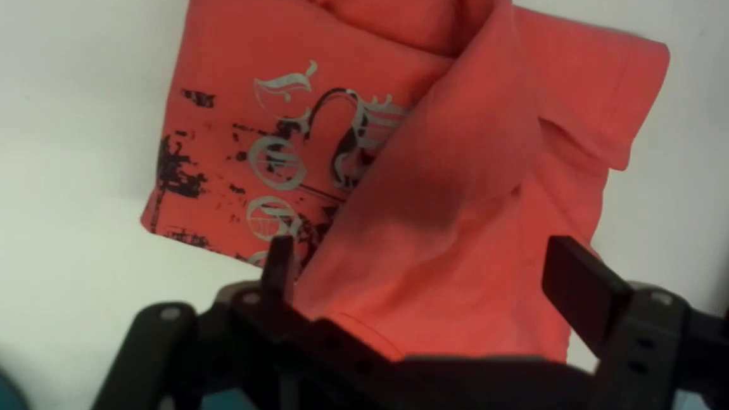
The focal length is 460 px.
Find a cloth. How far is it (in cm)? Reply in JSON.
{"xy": [372, 75], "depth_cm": 18.9}
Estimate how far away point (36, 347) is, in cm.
26.7
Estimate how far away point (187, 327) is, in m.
0.10
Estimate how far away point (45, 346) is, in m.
0.27
